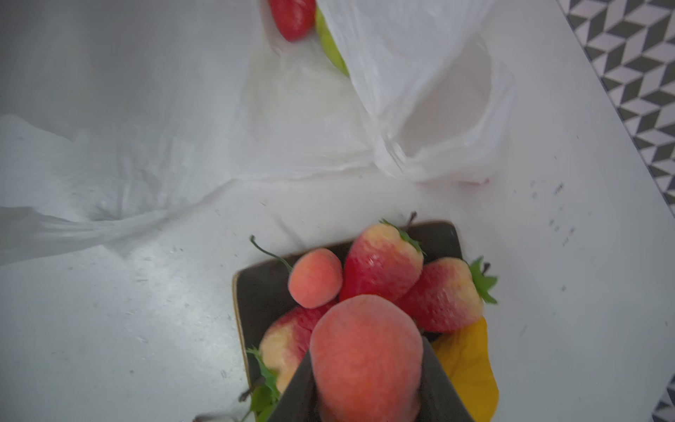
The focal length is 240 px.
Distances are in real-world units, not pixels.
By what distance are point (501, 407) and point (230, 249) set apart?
31.9cm

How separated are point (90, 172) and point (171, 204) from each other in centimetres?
5.9

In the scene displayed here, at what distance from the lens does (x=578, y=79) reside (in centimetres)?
34.8

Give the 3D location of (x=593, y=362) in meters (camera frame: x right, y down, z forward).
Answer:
(0.309, 0.175, 0.295)

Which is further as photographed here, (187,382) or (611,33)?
(611,33)

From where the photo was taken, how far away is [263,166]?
216 mm

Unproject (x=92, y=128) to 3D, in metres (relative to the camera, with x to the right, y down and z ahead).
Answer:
(-0.198, -0.062, 0.183)

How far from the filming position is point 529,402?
0.265 m

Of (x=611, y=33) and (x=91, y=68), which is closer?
(x=91, y=68)

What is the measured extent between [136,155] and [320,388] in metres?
0.222

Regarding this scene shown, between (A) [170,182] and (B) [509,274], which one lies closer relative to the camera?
(A) [170,182]

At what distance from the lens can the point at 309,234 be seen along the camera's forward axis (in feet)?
0.723

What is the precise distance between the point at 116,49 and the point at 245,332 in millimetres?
242

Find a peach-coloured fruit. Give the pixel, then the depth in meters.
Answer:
[365, 347], 0.072 meters

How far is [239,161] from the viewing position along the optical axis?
21.1cm

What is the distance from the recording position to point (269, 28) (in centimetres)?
23.0

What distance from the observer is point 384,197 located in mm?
244

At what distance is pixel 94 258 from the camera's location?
177mm
